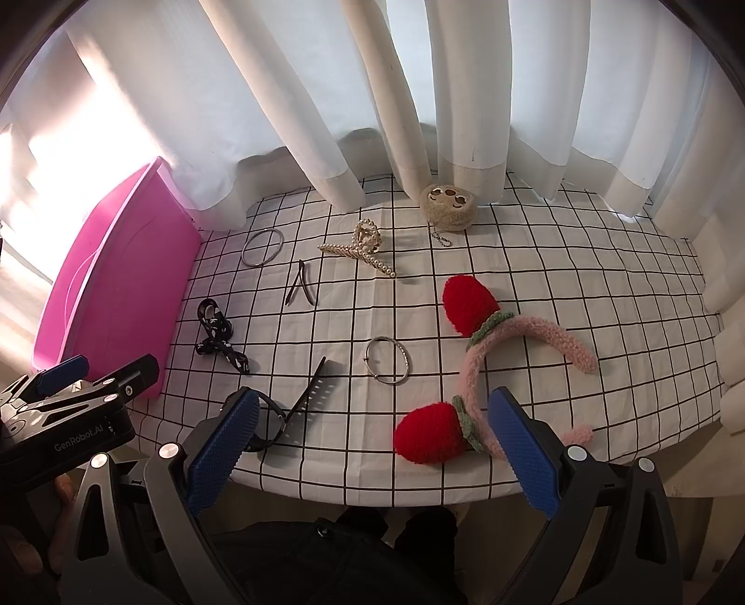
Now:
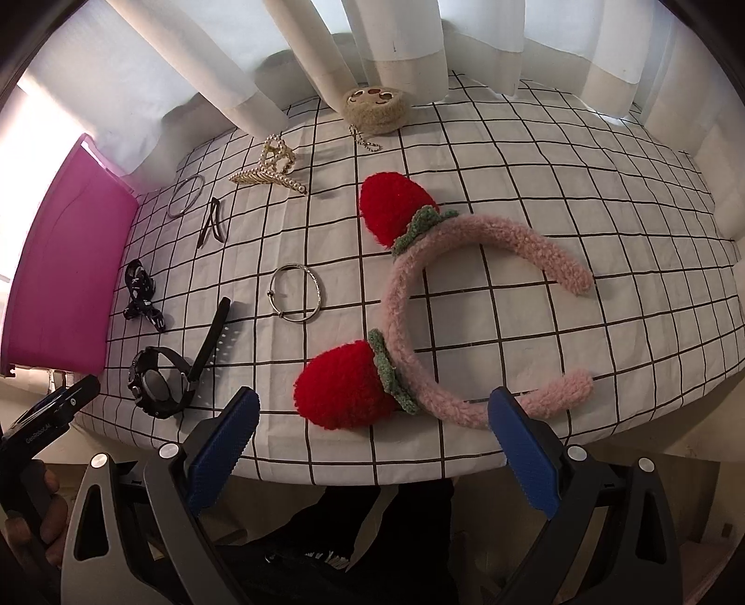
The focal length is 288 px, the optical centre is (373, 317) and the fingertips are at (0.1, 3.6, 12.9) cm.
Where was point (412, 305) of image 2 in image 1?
[479, 379]
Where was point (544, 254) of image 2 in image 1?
[566, 345]
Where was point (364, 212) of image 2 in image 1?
[446, 305]
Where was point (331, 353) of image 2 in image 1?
[424, 410]
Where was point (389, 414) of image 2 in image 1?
[461, 453]
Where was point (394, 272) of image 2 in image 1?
[470, 356]
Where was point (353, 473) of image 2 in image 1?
[426, 496]
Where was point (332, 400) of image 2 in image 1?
[428, 444]
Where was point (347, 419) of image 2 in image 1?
[436, 457]
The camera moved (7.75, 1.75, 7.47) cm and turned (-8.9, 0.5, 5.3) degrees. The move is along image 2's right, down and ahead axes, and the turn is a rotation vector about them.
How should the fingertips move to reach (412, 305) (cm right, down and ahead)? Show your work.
Same point in image 1: (479, 379)
Lens distortion: too large to triangulate
Depth ≈ 20.7 cm
Right of the camera = (x - centre x) · depth / focal length = (412 - 373) · 20.7 / 288 = 2.8 cm
Down from the camera = (y - centre y) · depth / focal length = (305 - 317) · 20.7 / 288 = -0.9 cm
From the fingertips = (right, down, depth) - fingertips = (2.8, -0.9, 20.7) - (0.1, 3.6, 12.9) = (2.7, -4.5, 7.8) cm
Would closing now pinch that exact spot? no
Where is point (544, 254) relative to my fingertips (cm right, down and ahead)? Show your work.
Same point in image 1: (566, 345)
Lens distortion: too large to triangulate
Depth ≈ 17.5 cm
Right of the camera ≈ 12.2 cm
Down from the camera ≈ -4.5 cm
From the fingertips = (right, down, depth) - fingertips = (12.2, -4.5, 17.5) - (0.1, 3.6, 12.9) = (12.1, -8.1, 4.6) cm
Would closing now pinch that exact spot? no
